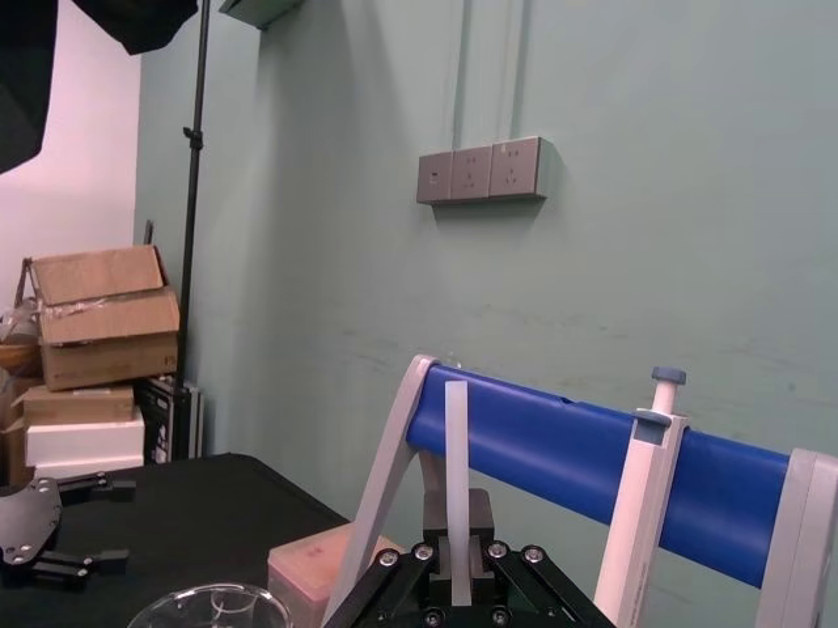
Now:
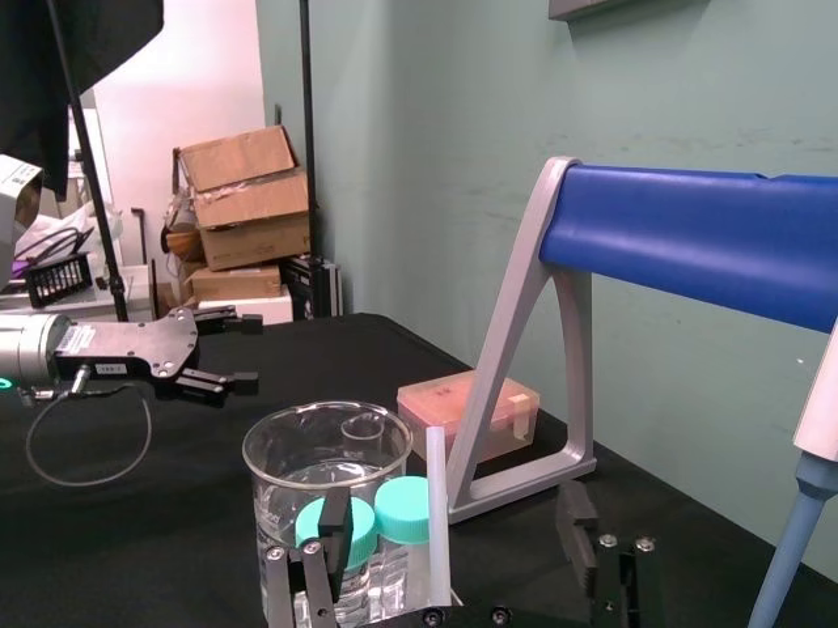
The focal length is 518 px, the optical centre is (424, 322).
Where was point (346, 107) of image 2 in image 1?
[224, 237]
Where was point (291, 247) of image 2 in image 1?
[150, 368]
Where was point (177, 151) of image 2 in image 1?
[28, 261]
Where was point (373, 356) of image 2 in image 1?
[241, 505]
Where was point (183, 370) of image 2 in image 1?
[42, 554]
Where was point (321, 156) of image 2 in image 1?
[194, 279]
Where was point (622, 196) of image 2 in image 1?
[472, 399]
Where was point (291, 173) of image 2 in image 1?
[159, 292]
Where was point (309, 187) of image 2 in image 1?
[181, 310]
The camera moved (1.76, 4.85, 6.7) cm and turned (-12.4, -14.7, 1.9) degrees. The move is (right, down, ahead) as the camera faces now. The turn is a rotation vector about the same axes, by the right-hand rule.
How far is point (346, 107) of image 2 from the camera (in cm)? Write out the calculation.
Same point in image 1: (224, 237)
Lens distortion: small
Corrected for the turn = (224, 237) rotated by (12.4, 14.7, -1.9) degrees = (355, 130)
Parallax in y = 130 - 107 = 23 px
Pixels from centre = 130 - 322 = -192 px
Depth = (focal length * move down - pixels from centre * move ahead) / parallax = (518 * 4.85 - (-192) * 6.7) / 23 = (2512.3 - (-1286.4)) / 23 = 3798.7 / 23 = 165.2 cm
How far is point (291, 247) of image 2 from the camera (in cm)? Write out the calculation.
Same point in image 1: (150, 368)
Lens distortion: small
Corrected for the turn = (150, 368) rotated by (12.4, 14.7, -1.9) degrees = (302, 262)
Parallax in y = 262 - 247 = 15 px
Pixels from centre = 262 - 322 = -60 px
Depth = (focal length * move down - pixels from centre * move ahead) / parallax = (518 * 4.85 - (-60) * 6.7) / 15 = (2512.3 - (-402)) / 15 = 2914.3 / 15 = 194.3 cm
